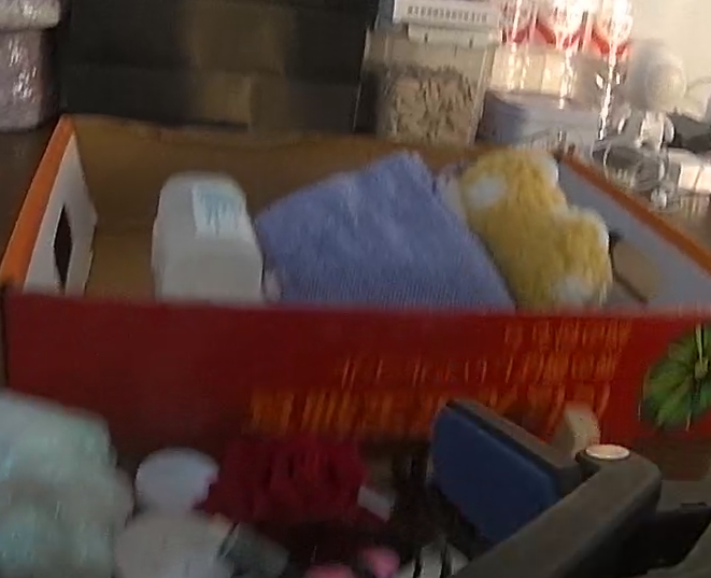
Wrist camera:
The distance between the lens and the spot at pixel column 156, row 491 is 26.7 centimeters.
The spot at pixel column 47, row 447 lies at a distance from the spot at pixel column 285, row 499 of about 7.8 centimeters.
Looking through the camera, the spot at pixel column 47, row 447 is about 20.8 centimeters away.
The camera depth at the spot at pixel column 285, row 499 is 24.9 centimeters.
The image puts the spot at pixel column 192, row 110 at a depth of 67.8 centimeters.
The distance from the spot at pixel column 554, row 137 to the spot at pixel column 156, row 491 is 58.4 centimeters.
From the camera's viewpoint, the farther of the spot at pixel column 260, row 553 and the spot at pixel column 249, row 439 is the spot at pixel column 249, row 439.
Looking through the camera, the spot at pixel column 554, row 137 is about 74.6 centimeters away.
